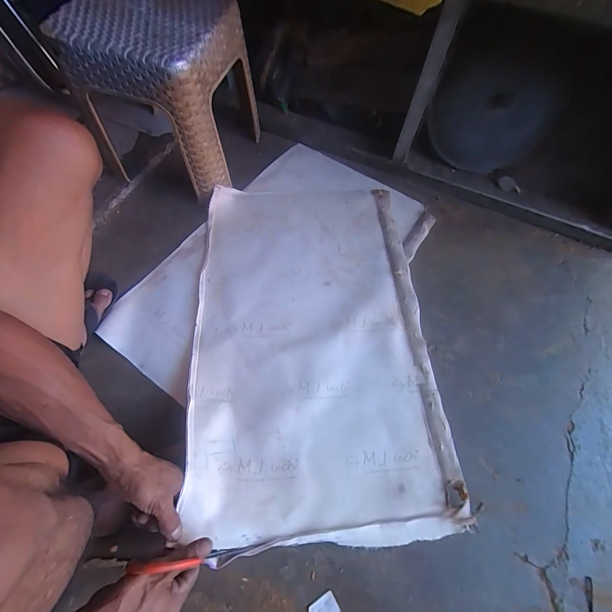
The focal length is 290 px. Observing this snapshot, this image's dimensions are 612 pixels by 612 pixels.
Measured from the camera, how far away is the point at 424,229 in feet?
2.323

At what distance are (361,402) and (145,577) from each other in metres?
0.383

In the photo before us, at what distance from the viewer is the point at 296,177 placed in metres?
0.768

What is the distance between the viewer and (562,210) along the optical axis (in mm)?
713

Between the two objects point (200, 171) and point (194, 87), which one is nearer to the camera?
point (194, 87)

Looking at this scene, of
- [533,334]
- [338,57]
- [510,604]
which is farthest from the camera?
[338,57]

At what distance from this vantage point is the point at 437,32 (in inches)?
22.57

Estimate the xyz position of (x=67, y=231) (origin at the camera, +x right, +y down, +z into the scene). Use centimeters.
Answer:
(-30.3, -9.5, 36.3)

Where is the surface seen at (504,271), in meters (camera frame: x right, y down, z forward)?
(0.460, -0.080, 0.666)

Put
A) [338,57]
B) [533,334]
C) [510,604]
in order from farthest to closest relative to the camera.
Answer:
[338,57] → [533,334] → [510,604]

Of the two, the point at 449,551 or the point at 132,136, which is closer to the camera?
the point at 449,551

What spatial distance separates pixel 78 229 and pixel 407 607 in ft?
2.326

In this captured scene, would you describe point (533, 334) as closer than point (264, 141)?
Yes

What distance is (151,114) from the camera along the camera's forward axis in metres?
0.772

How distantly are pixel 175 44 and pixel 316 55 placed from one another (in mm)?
388

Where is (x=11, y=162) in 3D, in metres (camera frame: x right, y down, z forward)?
(-0.307, -0.149, 0.298)

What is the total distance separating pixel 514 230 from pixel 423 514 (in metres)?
0.677

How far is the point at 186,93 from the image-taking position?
1.613 ft

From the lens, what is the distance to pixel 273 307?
1.998ft

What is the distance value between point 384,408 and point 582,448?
358 mm

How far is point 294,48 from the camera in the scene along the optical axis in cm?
70.2

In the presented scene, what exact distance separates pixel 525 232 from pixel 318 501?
2.538 feet

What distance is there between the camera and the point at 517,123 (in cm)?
67.0
